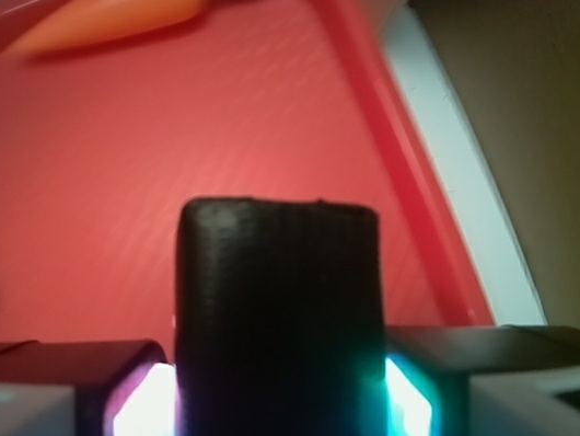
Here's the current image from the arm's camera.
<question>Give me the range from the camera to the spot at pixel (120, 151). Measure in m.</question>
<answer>0.162 m from the camera.</answer>
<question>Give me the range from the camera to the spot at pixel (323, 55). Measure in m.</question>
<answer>0.185 m from the camera.</answer>
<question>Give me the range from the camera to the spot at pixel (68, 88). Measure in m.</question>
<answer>0.161 m from the camera.</answer>
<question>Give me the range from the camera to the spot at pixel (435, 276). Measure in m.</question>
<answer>0.172 m from the camera.</answer>
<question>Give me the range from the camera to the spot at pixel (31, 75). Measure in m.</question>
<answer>0.158 m from the camera.</answer>
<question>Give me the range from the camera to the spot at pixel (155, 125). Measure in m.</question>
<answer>0.167 m from the camera.</answer>
